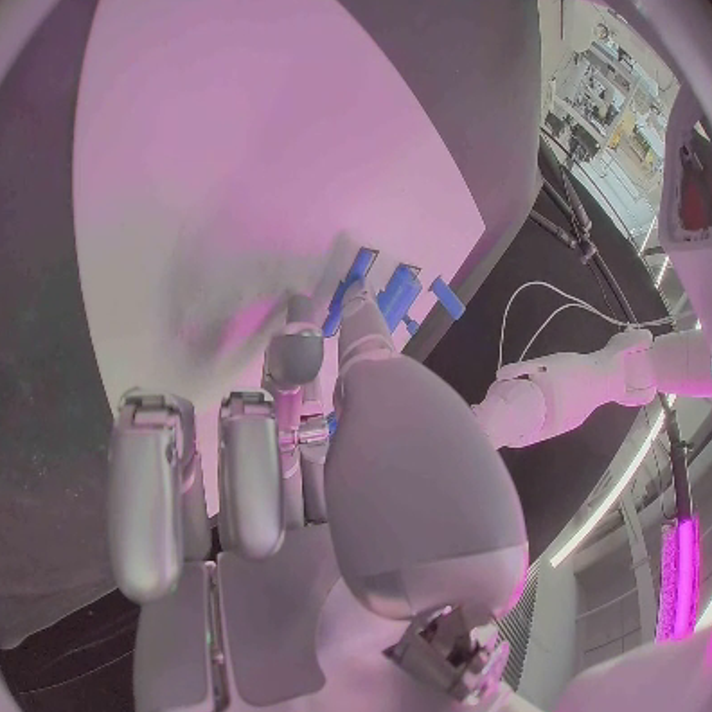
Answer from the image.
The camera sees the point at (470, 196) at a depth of 8in.
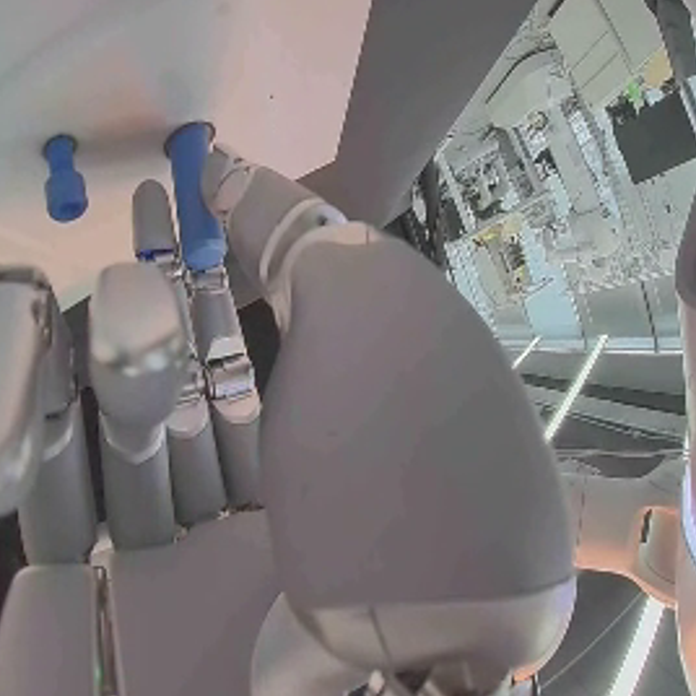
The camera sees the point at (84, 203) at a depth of 3in.
